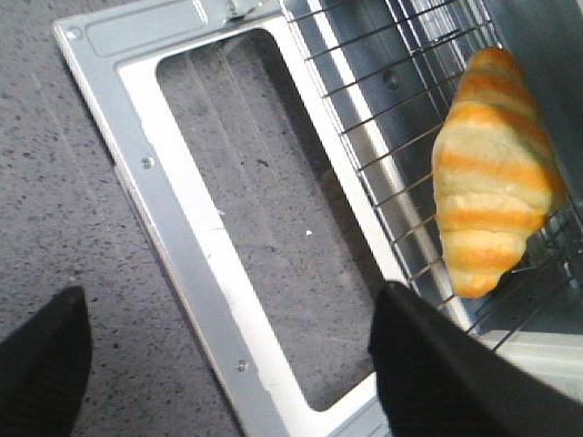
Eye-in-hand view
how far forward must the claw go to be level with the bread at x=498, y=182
175 millimetres

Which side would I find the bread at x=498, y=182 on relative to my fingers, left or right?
right

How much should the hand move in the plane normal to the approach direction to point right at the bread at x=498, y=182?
right 141 millimetres, down 36 millimetres

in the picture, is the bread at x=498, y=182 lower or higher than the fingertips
higher

